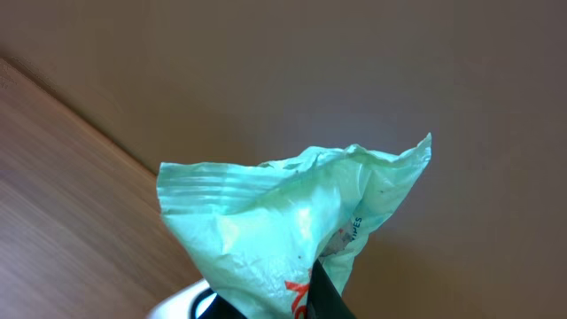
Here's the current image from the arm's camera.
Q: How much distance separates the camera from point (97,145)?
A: 322 millimeters
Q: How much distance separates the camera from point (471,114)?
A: 160 millimeters
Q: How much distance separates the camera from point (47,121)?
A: 316 millimeters
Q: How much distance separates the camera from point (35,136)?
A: 299 millimeters
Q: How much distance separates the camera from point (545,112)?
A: 144 millimeters
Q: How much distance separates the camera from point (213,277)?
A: 64 millimeters
